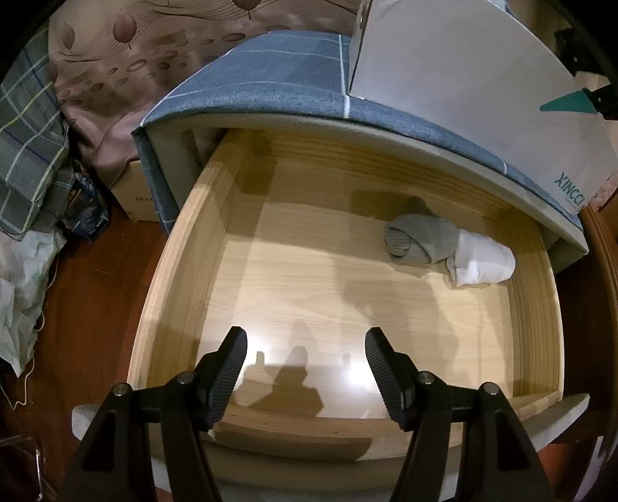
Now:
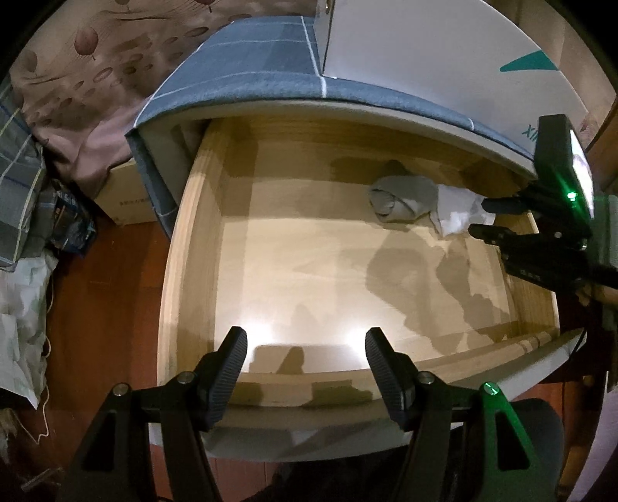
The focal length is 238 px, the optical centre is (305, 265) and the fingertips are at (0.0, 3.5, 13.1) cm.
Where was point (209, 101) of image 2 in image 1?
[218, 108]
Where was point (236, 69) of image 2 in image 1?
[257, 77]
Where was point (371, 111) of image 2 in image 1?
[396, 140]
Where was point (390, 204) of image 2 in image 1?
[405, 246]
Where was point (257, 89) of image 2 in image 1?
[272, 100]
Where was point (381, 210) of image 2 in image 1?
[396, 251]
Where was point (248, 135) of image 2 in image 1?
[268, 152]
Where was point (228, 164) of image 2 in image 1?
[242, 179]
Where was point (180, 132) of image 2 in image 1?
[192, 138]
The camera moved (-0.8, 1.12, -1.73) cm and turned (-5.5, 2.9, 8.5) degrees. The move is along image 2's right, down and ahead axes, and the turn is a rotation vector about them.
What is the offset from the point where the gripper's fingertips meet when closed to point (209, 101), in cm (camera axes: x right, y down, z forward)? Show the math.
In image 1: (218, 108)
Lens distortion: large, but it has little effect on this depth
Without the rotation = (218, 108) rotated by (5.5, -2.9, -8.5) degrees = (171, 86)
Disparity in x = 171 - 209 = -38 px
Pixels from centre = 171 - 305 = -134 px
Depth = (focal length × move right - pixels from centre × move ahead) / disparity = (238 × (-0.8) - (-134) × (-1.73)) / (-38) = (-190.4 - 231.82) / (-38) = -422.22 / (-38) = 11.1 cm
Right of the camera ≈ -5.9 cm
Down from the camera ≈ -10.0 cm
From the fingertips = (right, down, depth) - fingertips = (-5.9, -10.0, 11.1) - (0.0, 3.5, 13.1) = (-5.9, -13.5, -2.0) cm
Would closing now pinch that exact spot? no
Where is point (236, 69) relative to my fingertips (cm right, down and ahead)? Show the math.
In image 1: (257, 77)
Lens distortion: large, but it has little effect on this depth
Without the rotation = (257, 77) rotated by (5.5, -2.9, -8.5) degrees = (208, 45)
Disparity in x = 208 - 236 = -28 px
Pixels from centre = 208 - 305 = -97 px
Depth = (focal length × move right - pixels from centre × move ahead) / disparity = (238 × (-0.8) - (-97) × (-1.73)) / (-28) = (-190.4 - 167.81) / (-28) = -358.21 / (-28) = 12.8 cm
Right of the camera ≈ -5.2 cm
Down from the camera ≈ -14.8 cm
From the fingertips = (right, down, depth) - fingertips = (-5.2, -14.8, 12.8) - (0.0, 3.5, 13.1) = (-5.2, -18.3, -0.3) cm
Would closing now pinch that exact spot? no
